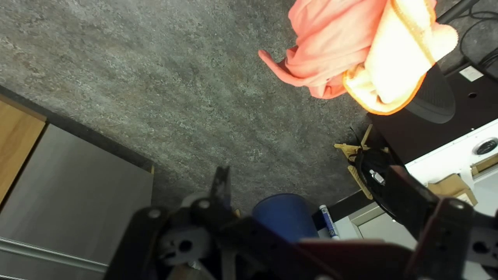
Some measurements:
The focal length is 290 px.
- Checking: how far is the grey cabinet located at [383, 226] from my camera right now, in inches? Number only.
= 86.8
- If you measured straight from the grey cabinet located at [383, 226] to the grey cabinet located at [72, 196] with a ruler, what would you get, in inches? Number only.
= 82.1
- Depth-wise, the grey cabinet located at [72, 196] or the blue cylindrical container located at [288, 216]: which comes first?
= grey cabinet
